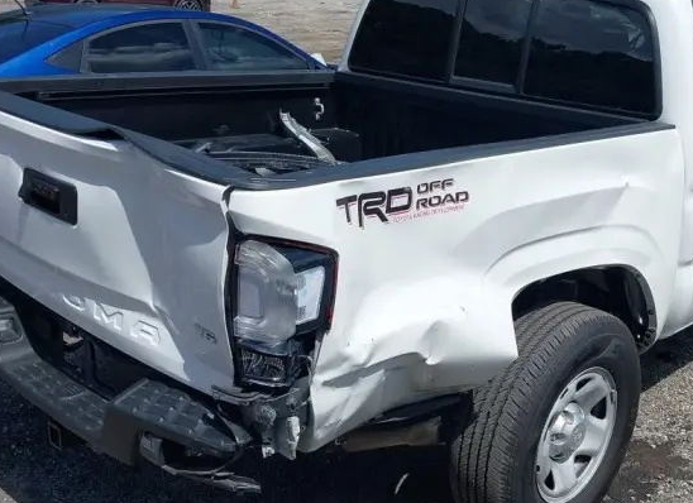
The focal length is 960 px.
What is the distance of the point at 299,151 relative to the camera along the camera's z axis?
4.68 metres

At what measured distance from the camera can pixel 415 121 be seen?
4.63 meters

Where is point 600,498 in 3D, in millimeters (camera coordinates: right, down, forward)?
(957, 934, 3566)

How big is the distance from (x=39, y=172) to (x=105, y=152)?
449 millimetres

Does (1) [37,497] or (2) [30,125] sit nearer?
(2) [30,125]

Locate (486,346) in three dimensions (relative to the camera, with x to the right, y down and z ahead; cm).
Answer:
(41, 28, 283)

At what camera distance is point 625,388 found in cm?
351

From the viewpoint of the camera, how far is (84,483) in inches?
154

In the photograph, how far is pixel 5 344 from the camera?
338 cm

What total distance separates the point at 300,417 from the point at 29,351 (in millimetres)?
1283

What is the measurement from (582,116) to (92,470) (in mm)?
2492

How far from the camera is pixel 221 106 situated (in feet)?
15.3

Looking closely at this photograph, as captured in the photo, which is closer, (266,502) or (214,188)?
(214,188)

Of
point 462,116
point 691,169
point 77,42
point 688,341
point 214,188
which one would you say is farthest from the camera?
point 77,42

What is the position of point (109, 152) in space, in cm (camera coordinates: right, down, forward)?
(-66, -28, 274)

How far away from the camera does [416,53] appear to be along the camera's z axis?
464cm

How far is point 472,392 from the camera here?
3.07 meters

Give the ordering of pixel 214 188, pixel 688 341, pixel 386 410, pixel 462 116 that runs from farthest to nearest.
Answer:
pixel 688 341 → pixel 462 116 → pixel 386 410 → pixel 214 188

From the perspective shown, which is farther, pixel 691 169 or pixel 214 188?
pixel 691 169

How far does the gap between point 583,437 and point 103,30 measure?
4.77 m

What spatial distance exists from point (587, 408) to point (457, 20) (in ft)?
6.42

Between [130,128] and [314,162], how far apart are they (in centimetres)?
84

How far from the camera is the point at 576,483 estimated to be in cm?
349
